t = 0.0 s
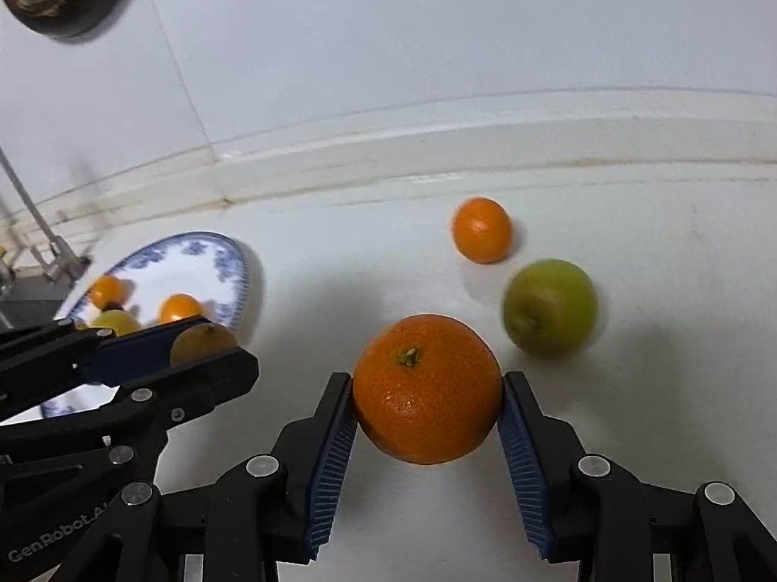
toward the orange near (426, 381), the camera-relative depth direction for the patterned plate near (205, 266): closer
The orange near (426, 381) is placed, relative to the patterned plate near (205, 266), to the right in this shot.
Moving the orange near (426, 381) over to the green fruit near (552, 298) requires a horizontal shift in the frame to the right.
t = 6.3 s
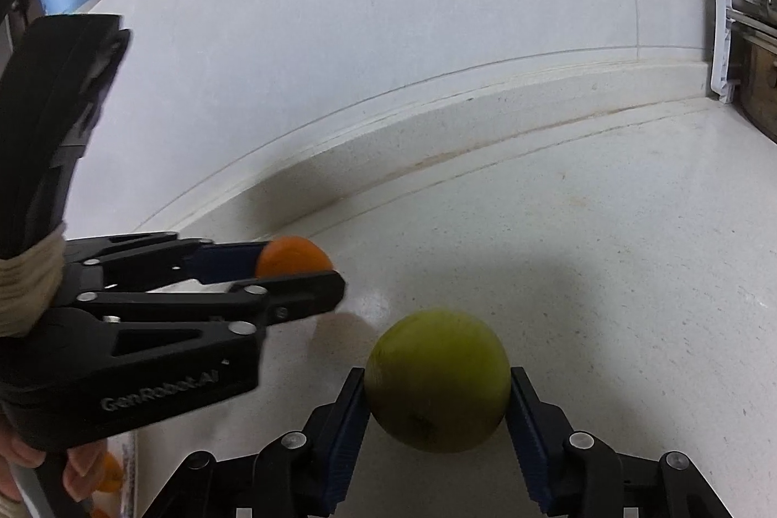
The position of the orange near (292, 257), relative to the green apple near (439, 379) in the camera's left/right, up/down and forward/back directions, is 2.7 in to the left, 1.5 in up and 2.3 in forward.
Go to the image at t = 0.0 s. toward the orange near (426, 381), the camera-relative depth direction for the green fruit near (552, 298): closer
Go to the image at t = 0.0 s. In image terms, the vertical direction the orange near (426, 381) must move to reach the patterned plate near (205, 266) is up.
